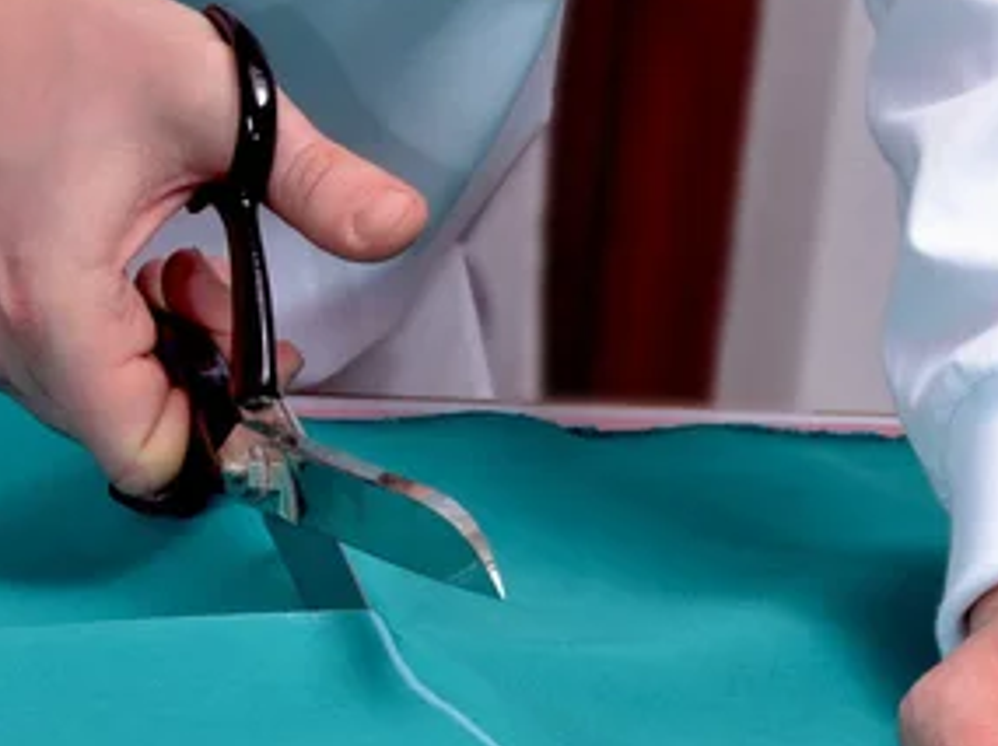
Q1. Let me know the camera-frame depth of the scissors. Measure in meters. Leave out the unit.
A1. 1.144

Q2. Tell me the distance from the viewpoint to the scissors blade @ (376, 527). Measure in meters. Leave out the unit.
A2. 1.107

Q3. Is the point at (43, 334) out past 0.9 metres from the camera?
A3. yes

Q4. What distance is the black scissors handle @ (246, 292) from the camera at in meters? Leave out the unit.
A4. 1.163

